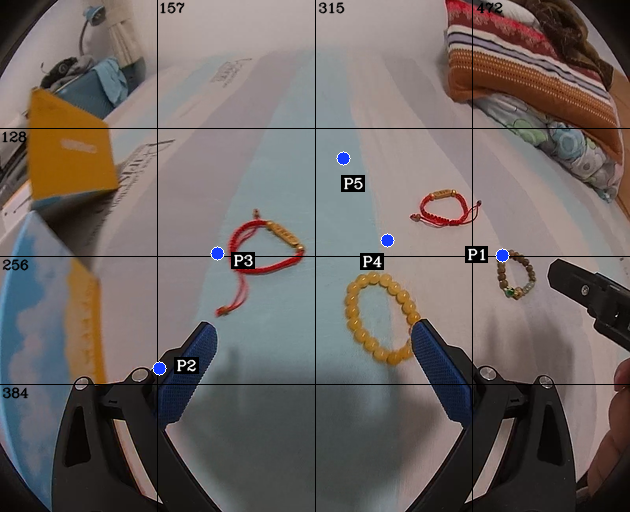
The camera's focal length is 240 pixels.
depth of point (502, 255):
19.8 cm
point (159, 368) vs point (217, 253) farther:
point (217, 253)
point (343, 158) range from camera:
29.3 cm
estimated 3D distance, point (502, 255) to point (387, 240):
13.3 cm
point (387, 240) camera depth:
21.3 cm
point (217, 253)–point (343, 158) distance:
19.7 cm
